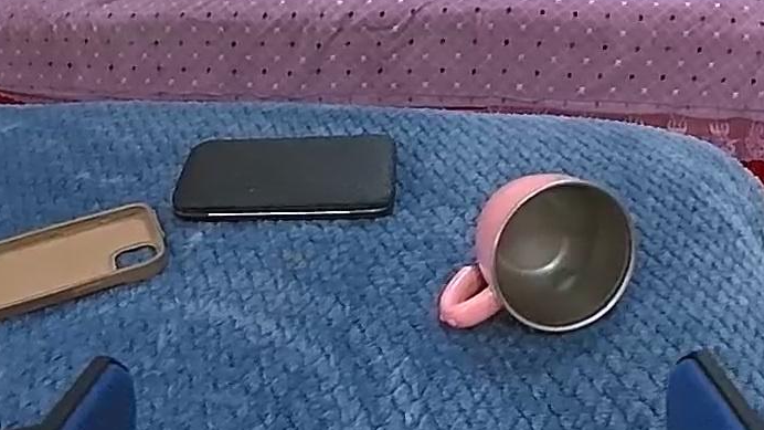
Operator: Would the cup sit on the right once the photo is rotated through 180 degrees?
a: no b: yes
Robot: a
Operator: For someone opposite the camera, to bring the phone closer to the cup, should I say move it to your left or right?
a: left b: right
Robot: a
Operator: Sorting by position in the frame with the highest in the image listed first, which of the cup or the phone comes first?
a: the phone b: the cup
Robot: a
